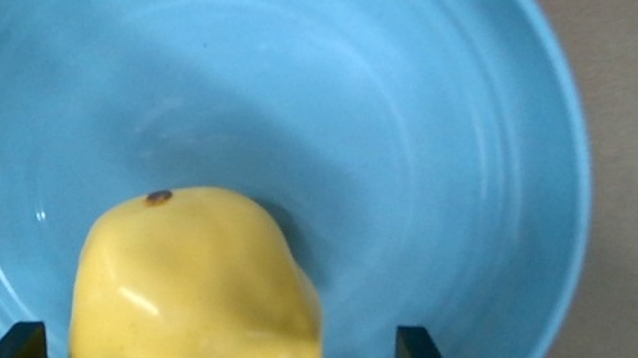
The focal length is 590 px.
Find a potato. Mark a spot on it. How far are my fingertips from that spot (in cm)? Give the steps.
Where the fingertips would meet: at (226, 338), depth ≈ 16.4 cm
Potato: at (198, 337), depth ≈ 13.3 cm
Ahead = object depth − fingertip depth = 13.3 − 16.4 = -3.1 cm
Right of the fingertips ≈ -0.4 cm
Down from the fingertips ≈ -1.2 cm
Straight-line distance = √(ahead² + right² + down²) = √((-3.1)² + (-0.4)² + (-1.2)²) = 3.3 cm
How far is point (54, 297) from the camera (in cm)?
18.9
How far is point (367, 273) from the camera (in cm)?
18.2
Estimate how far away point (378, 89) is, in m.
0.17
